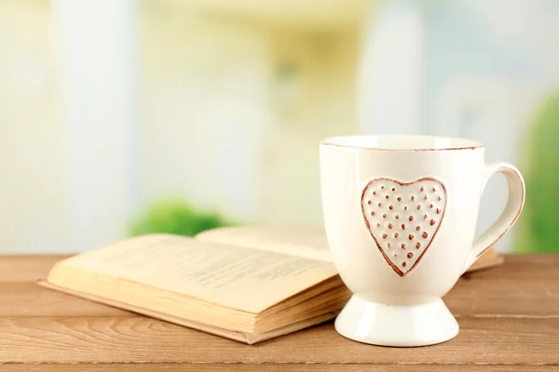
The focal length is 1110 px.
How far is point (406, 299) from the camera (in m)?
0.60
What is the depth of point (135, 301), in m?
0.66
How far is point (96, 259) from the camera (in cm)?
70.9
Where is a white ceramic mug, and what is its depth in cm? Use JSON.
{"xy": [407, 229], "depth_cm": 58.3}
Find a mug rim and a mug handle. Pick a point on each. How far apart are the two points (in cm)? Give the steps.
Mug rim: pixel (402, 139), depth ≈ 65.3 cm
Mug handle: pixel (506, 213), depth ≈ 62.7 cm
Difference in the image plane ≈ 7.1 cm
Depth difference = 65.3 − 62.7 = 2.6 cm
Straight-line distance = √(difference in the image plane² + depth difference²) = √(7.1² + 2.6²) = 7.6 cm
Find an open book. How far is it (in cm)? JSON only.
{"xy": [214, 279], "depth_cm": 65.9}
